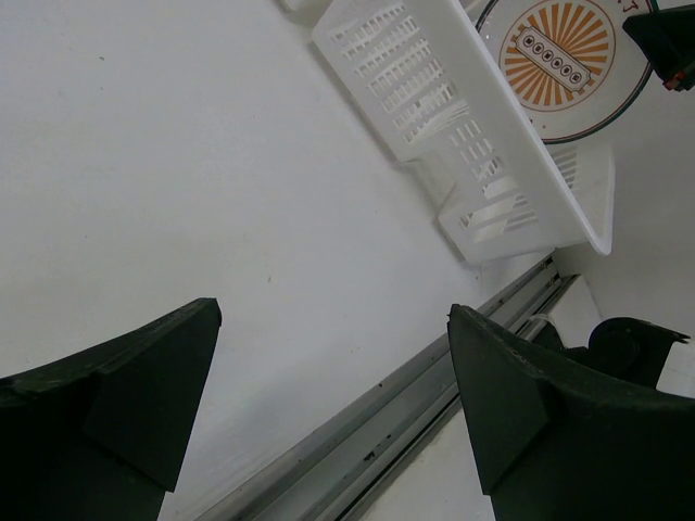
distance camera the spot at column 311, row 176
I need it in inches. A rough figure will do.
approximately 14 in
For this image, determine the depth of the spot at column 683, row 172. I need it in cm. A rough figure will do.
approximately 60 cm
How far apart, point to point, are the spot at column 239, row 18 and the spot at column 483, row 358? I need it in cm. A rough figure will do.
approximately 37 cm
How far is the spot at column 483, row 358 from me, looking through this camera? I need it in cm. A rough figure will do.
approximately 11 cm
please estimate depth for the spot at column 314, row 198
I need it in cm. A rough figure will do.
approximately 36 cm
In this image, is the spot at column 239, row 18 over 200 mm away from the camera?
yes
